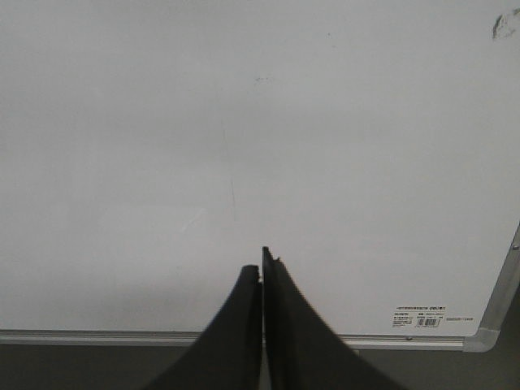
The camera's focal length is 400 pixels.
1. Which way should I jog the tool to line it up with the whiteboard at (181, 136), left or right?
left
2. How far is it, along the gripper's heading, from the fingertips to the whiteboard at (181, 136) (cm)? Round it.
19 cm
